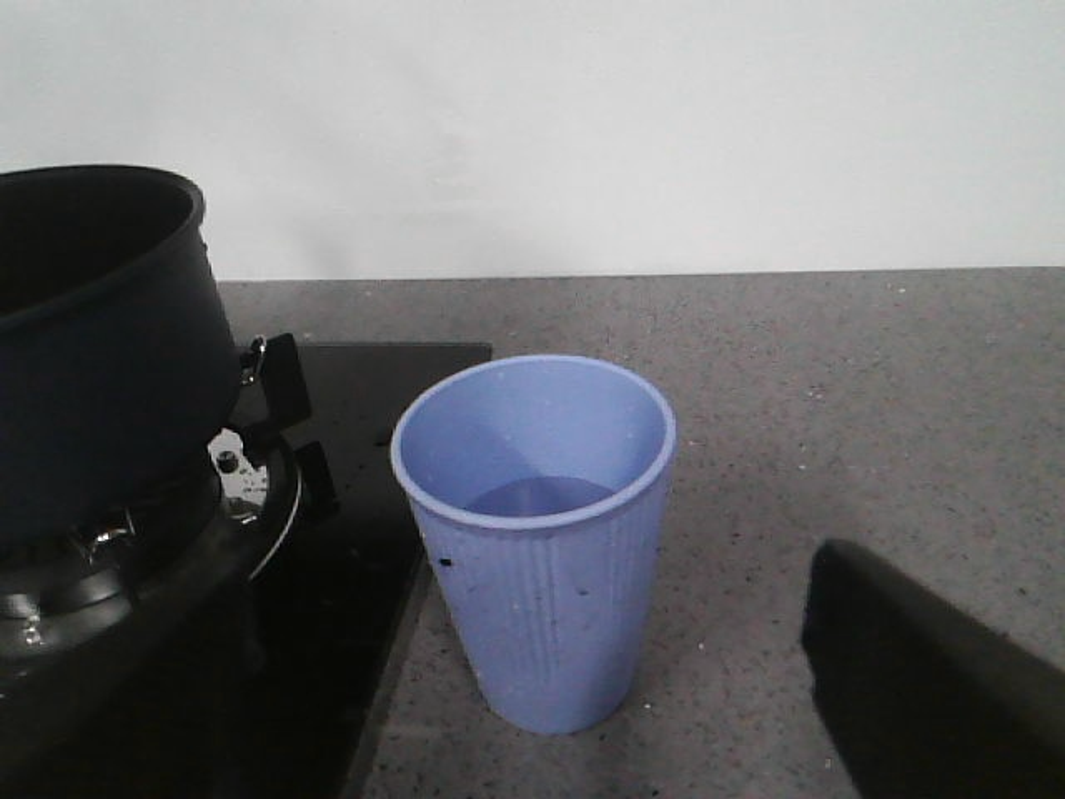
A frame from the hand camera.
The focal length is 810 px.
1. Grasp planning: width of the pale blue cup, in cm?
7.3 centimeters
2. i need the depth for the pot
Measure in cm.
25.5 centimeters
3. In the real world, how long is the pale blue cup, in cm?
11.8 centimeters
